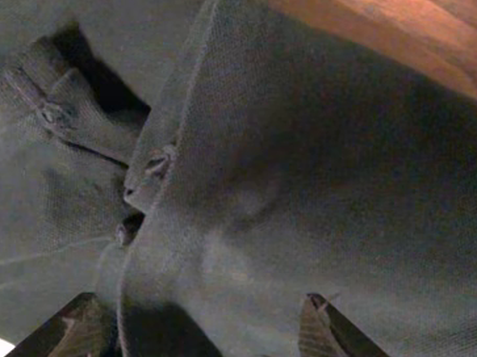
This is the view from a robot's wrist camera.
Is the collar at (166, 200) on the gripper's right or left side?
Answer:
left
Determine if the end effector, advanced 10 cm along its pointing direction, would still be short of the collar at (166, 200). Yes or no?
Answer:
no
